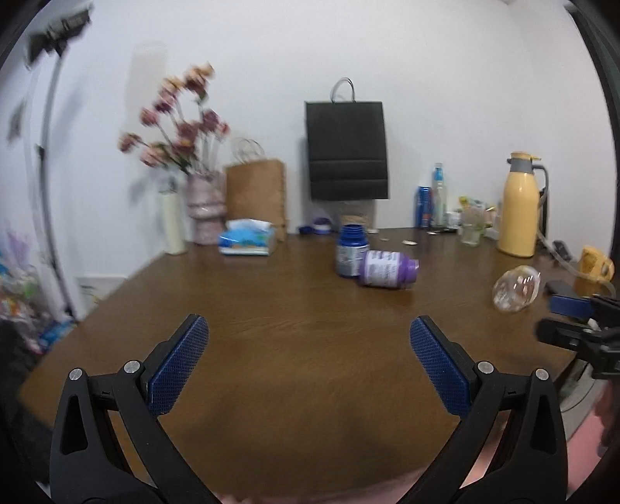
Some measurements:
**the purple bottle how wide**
6.3 centimetres

